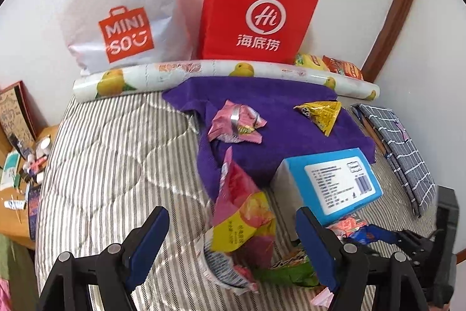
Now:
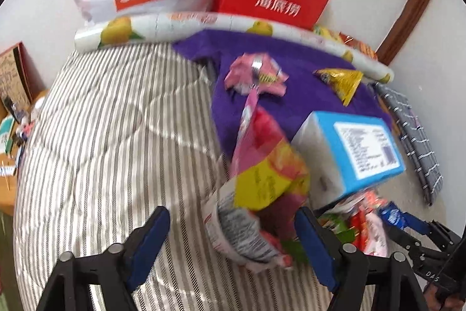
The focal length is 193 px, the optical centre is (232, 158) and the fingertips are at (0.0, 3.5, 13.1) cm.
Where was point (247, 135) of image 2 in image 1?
[224, 191]
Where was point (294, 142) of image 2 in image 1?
[272, 185]
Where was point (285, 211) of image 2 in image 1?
[257, 248]
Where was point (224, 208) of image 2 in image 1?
[208, 249]
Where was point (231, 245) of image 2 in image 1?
[215, 275]
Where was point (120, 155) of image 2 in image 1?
[126, 204]
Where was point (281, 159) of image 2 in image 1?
[249, 210]
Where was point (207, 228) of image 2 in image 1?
[199, 261]
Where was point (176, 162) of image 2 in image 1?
[172, 209]
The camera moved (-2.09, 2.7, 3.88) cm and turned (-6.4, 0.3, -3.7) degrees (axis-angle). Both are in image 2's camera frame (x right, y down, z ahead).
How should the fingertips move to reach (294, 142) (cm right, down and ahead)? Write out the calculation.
Same point in image 1: (272, 185)
Lens distortion: too large to triangulate
Depth ≈ 21.6 cm
Right of the camera ≈ 7.3 cm
Down from the camera ≈ -1.8 cm
Offset = (right, down, depth) - fingertips = (7.3, -1.8, 21.6) - (0.0, 3.5, 13.1) = (7.3, -5.3, 8.5) cm
Between the fingers? no
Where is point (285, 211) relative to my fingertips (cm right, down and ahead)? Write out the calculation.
Same point in image 1: (257, 248)
Lens distortion: small
With the camera's turn undone = (257, 248) rotated by (6.4, -0.3, 3.7) degrees = (250, 224)
Parallax in x = 250 - 285 = -35 px
Pixels from centre = 250 - 232 = 18 px
Depth = (focal length · move right - pixels from centre · move ahead) / parallax = (193 · (-2.09) - 18 · 3.88) / (-35) = (-403.37 - 69.84) / (-35) = -473.21 / (-35) = 13.5 cm
Right of the camera ≈ 3.9 cm
Down from the camera ≈ 4.0 cm
Offset = (right, down, depth) - fingertips = (3.9, 4.0, 13.5) - (0.0, 3.5, 13.1) = (3.9, 0.5, 0.4) cm
Between the fingers? maybe
